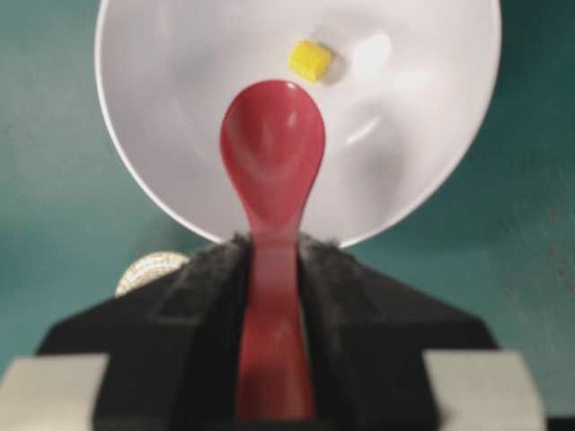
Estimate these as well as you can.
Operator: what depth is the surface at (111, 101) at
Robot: 24 cm
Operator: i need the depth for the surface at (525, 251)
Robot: 26 cm
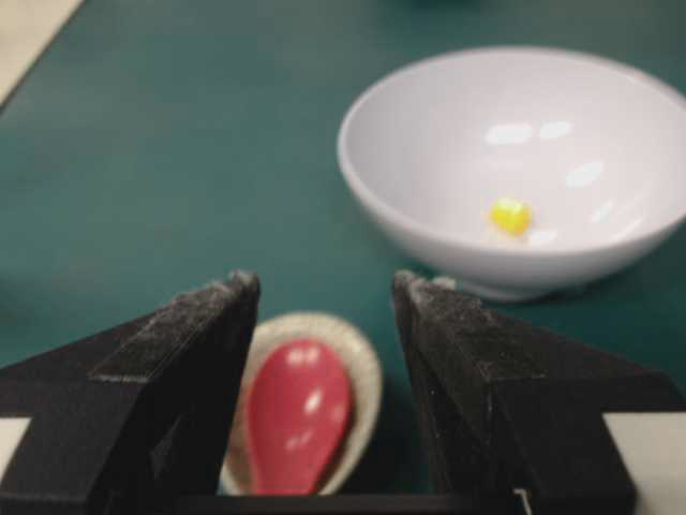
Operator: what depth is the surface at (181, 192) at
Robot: 40 cm
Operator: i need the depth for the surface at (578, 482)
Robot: 7 cm
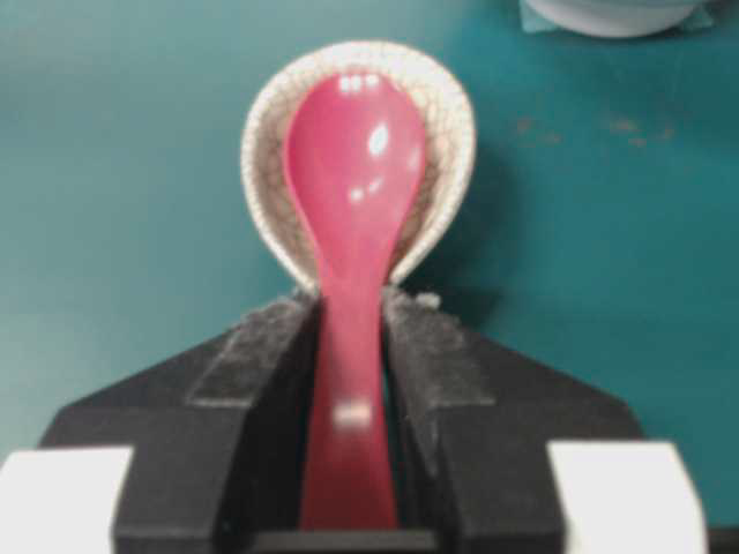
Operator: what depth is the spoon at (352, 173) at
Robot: 20 cm
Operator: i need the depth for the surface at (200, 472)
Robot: 7 cm
